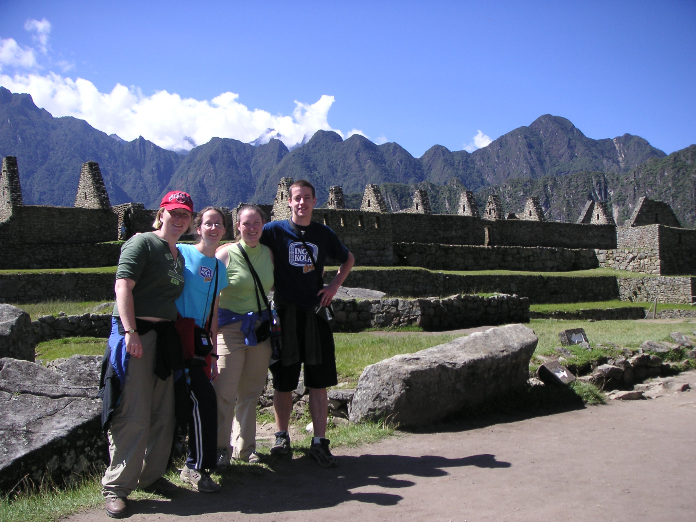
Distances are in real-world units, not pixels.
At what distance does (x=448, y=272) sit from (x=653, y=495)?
17635 mm

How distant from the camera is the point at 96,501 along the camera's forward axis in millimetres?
3197

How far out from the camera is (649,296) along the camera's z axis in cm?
2288

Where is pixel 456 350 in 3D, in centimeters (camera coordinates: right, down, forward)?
(121, 101, 580)

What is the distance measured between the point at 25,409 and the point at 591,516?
3.94 m

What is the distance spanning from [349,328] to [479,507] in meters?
8.17

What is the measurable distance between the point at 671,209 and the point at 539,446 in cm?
3818

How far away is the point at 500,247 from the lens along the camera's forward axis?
23.4 meters

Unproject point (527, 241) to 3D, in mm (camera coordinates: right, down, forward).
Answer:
(10270, -1139, 29719)

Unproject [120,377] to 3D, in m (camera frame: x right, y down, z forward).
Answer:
(-1.40, 0.72, 3.19)

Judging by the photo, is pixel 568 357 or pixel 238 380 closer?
pixel 238 380

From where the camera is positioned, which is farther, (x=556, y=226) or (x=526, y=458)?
(x=556, y=226)

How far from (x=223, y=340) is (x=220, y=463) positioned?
889mm

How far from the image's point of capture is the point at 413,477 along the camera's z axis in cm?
376

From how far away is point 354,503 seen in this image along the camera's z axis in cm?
330

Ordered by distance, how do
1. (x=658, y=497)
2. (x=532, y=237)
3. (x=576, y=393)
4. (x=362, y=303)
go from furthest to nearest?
(x=532, y=237) → (x=362, y=303) → (x=576, y=393) → (x=658, y=497)

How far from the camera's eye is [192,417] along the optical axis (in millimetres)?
3500

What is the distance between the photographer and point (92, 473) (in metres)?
3.83

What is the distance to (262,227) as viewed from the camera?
4156mm

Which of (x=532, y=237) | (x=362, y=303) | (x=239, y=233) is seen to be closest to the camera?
(x=239, y=233)

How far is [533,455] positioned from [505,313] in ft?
31.4

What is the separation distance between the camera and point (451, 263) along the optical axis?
882 inches

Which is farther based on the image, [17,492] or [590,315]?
[590,315]
